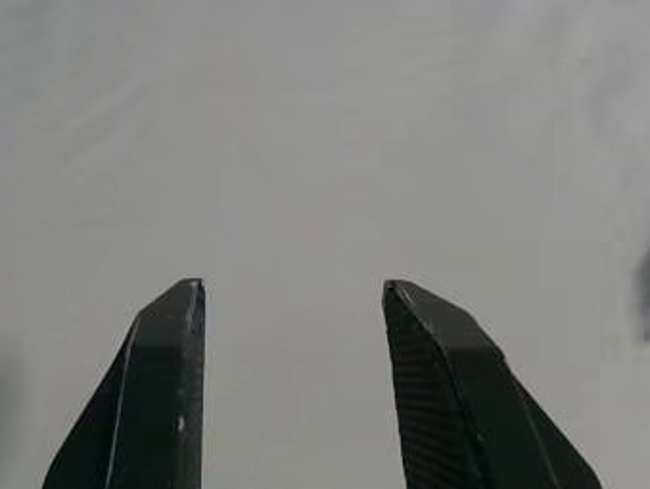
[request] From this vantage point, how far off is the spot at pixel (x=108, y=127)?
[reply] about 36.4 cm
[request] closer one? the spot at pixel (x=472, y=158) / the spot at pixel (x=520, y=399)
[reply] the spot at pixel (x=520, y=399)
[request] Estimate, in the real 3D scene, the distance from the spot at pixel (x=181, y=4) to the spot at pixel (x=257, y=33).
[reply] about 4.3 cm
